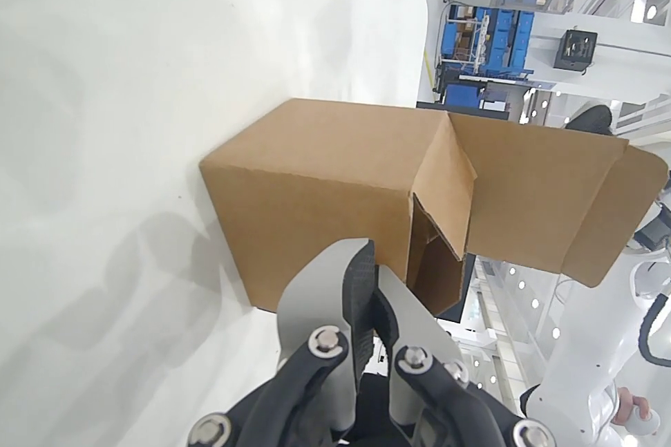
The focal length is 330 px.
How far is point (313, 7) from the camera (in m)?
0.178
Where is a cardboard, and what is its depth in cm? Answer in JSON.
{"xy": [437, 186], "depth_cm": 12.5}
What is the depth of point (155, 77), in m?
0.095
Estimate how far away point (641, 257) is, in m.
0.294
